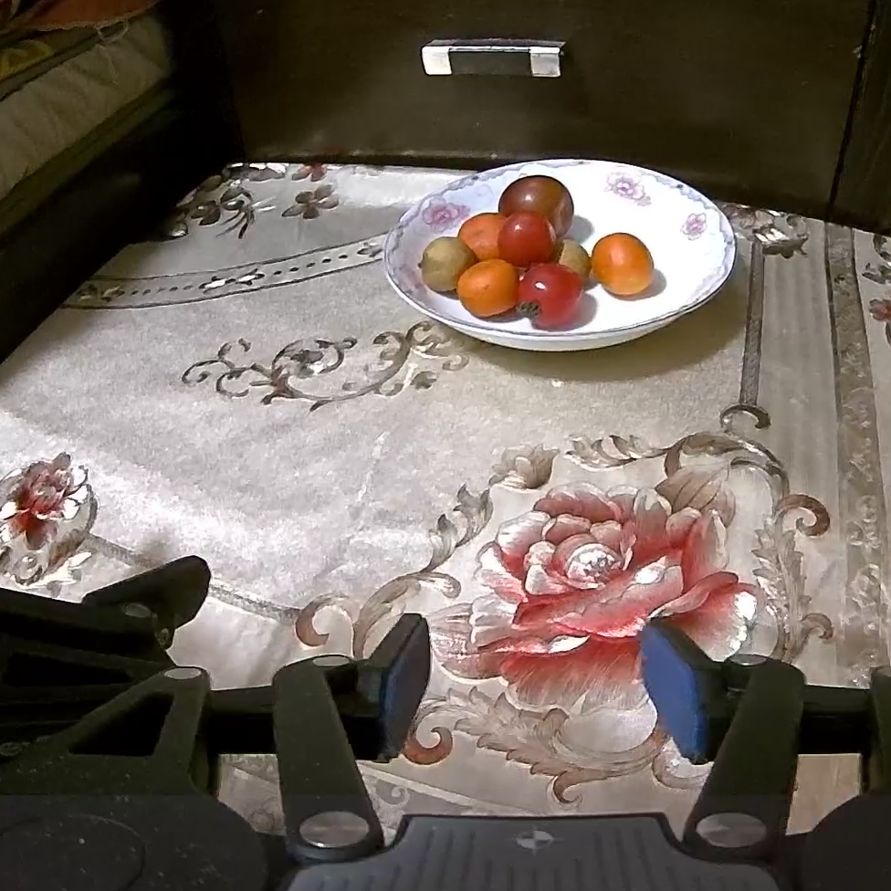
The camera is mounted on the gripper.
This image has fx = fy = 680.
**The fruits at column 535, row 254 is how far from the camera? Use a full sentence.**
The fruits at column 535, row 254 appears at a camera distance of 0.318 m.

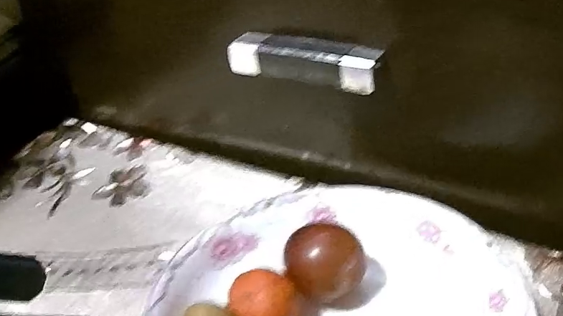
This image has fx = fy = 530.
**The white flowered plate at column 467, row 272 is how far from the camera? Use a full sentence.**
The white flowered plate at column 467, row 272 appears at a camera distance of 0.267 m.

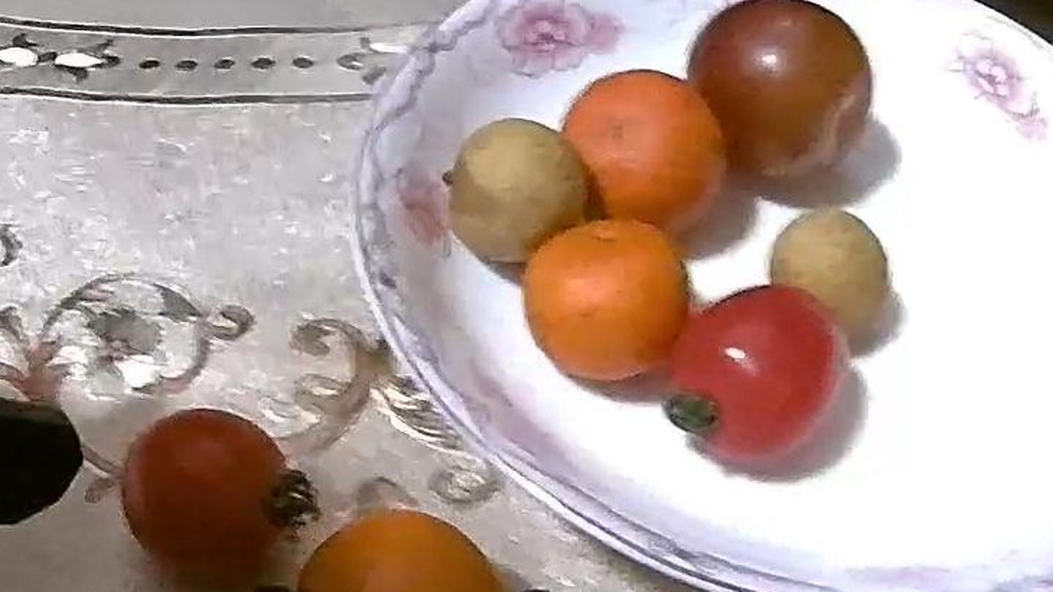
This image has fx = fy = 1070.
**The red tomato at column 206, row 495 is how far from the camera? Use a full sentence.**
The red tomato at column 206, row 495 appears at a camera distance of 0.169 m.

